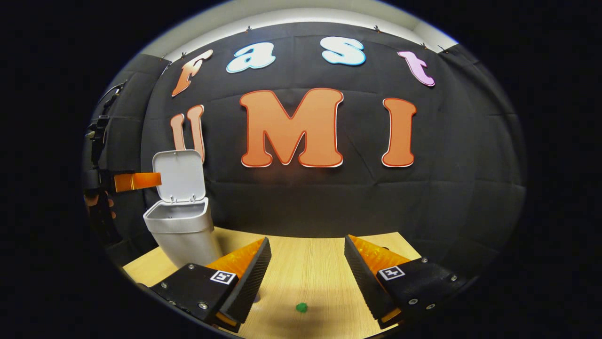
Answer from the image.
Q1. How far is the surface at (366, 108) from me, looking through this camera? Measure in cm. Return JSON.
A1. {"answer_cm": 45.1}

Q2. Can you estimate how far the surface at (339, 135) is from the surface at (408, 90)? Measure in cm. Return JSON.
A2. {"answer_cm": 39.2}

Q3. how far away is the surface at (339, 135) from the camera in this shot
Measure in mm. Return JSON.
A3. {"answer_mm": 484}

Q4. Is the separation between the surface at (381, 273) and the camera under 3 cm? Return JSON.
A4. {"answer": false}

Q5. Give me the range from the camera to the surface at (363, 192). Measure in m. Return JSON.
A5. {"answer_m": 0.549}

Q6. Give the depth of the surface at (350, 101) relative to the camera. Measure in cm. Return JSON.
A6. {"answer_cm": 44.5}

